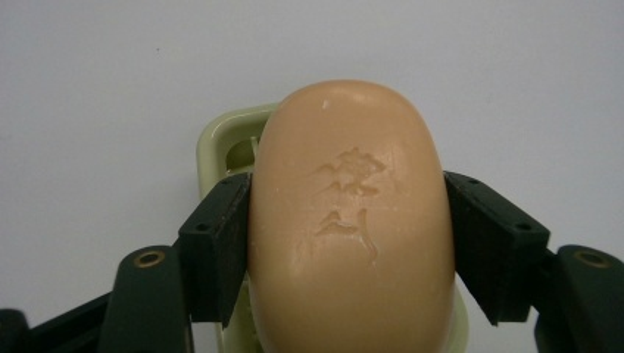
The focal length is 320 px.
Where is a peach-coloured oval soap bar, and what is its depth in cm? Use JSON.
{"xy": [352, 266], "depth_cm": 7.0}
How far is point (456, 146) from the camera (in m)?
0.18
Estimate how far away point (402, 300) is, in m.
0.07
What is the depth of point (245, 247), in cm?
8.4
